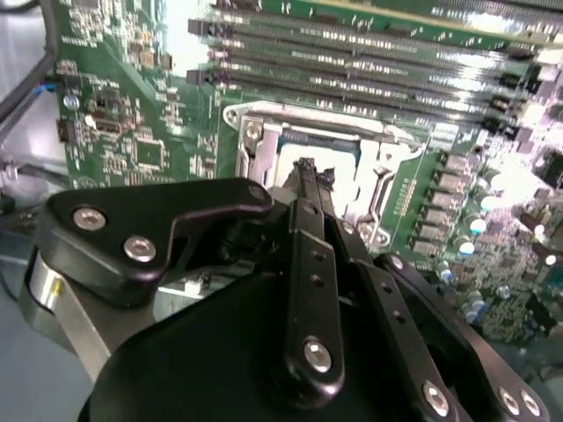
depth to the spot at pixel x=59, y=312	7.3 cm.
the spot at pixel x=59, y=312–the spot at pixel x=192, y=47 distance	13.7 cm.
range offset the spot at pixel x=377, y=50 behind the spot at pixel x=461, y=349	6.7 cm.
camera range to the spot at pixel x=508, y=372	8.6 cm.
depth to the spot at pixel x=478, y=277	21.0 cm.
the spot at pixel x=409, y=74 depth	16.1 cm.
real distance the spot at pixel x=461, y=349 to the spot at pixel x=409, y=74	12.2 cm.
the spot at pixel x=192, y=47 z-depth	16.7 cm.
